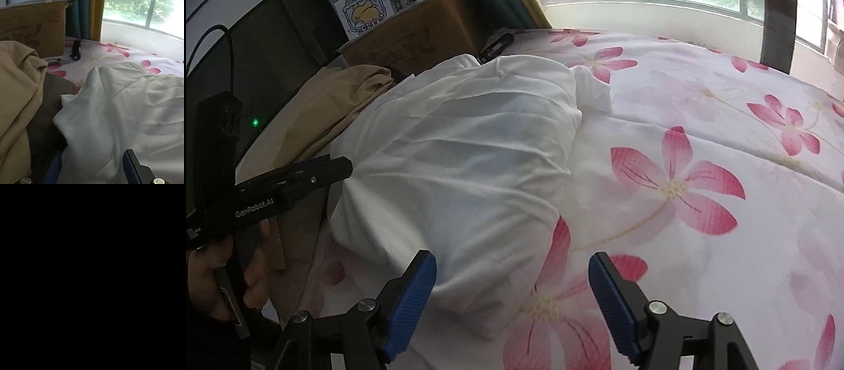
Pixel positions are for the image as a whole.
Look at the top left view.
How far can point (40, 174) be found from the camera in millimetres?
77

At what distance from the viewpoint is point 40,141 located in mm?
127

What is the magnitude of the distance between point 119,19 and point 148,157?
1.769 ft

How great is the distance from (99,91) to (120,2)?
48.2 cm

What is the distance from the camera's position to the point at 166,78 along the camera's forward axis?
0.208 meters

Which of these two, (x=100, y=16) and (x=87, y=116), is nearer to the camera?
(x=87, y=116)

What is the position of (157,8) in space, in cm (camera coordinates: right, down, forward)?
(24.9, -33.4, 48.3)

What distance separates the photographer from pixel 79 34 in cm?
42.9

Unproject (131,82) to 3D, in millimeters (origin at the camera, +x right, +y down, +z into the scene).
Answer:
(50, -13, 187)

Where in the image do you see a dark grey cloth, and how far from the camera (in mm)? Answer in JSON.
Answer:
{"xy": [50, 109], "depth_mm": 154}

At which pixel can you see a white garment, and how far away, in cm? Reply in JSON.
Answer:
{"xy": [143, 124], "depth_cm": 14.6}

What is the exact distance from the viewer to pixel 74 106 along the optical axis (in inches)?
5.61

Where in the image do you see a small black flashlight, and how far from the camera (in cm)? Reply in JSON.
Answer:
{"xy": [75, 49], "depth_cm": 35.8}

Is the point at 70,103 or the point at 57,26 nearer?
the point at 70,103

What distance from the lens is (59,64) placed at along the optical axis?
12.60 inches

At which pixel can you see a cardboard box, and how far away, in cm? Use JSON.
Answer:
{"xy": [8, 29], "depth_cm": 25.1}

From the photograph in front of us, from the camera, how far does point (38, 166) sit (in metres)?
0.114

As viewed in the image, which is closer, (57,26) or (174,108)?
(174,108)

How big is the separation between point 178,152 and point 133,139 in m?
0.054

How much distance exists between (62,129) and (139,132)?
7.4cm

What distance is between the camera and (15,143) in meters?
0.106
